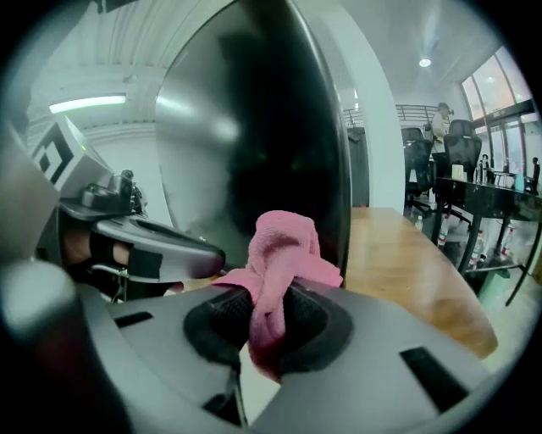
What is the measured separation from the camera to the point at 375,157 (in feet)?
2.050

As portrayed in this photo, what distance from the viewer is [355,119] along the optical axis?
445.4 centimetres

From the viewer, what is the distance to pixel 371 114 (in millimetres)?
545

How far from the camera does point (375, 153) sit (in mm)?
617

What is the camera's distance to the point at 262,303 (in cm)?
8.2

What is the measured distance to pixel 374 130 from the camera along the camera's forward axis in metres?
0.571
